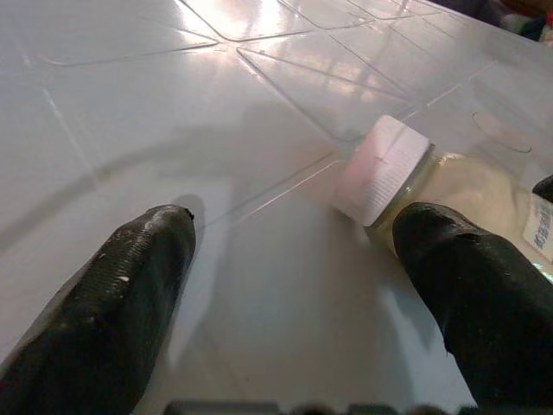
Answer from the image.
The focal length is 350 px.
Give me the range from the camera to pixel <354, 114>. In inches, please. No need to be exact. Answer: Pixel <354, 114> sits about 8 inches away.
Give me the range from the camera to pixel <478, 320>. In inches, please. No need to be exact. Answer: Pixel <478, 320> sits about 3 inches away.
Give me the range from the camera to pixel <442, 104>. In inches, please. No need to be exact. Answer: Pixel <442, 104> sits about 10 inches away.
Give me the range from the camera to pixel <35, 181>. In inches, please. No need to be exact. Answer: Pixel <35, 181> sits about 4 inches away.
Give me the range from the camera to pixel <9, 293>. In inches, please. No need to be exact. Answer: Pixel <9, 293> sits about 3 inches away.
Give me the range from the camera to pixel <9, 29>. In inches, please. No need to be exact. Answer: Pixel <9, 29> sits about 6 inches away.
